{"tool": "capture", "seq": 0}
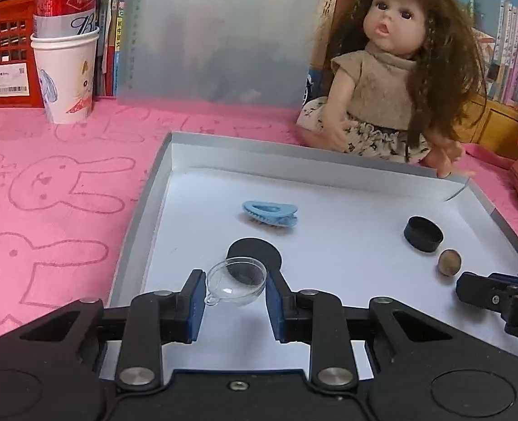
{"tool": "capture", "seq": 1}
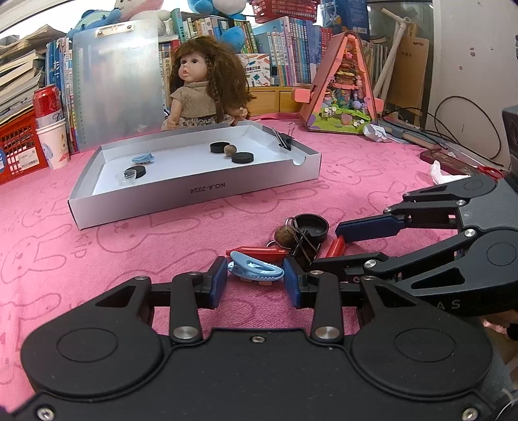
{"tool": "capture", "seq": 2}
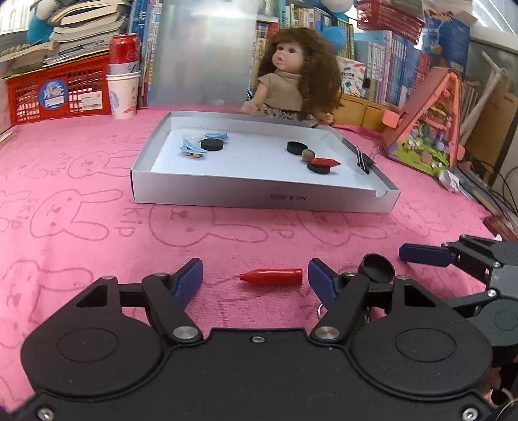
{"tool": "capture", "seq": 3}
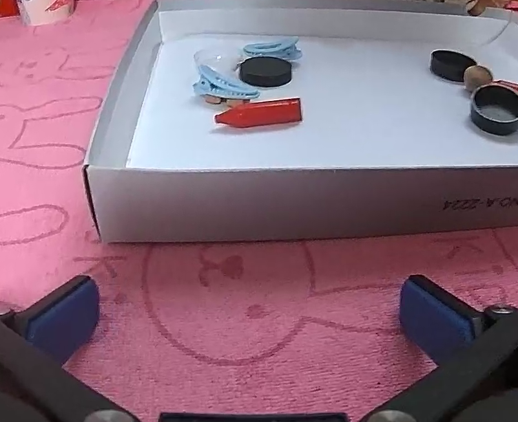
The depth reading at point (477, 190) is 17 centimetres.
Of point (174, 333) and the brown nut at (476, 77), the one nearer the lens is point (174, 333).
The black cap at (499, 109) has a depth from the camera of 26 centimetres.
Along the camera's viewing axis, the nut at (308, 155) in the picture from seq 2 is 35 centimetres out.
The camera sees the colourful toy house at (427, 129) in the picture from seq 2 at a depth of 41 centimetres.
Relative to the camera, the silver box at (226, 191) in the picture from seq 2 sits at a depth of 22 centimetres.
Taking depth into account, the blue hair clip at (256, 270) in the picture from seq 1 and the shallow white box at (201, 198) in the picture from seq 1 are 12 centimetres apart.
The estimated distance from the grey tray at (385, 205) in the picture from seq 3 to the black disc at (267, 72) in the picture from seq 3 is 14 centimetres.
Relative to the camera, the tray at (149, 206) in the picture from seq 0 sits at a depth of 20 centimetres.
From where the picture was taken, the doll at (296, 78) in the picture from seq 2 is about 43 centimetres away.
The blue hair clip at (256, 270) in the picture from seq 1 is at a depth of 16 centimetres.
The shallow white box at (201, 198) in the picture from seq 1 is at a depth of 25 centimetres.
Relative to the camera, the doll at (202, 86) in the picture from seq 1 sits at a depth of 47 centimetres.
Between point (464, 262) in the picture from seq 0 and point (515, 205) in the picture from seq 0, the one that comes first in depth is point (464, 262) in the picture from seq 0.
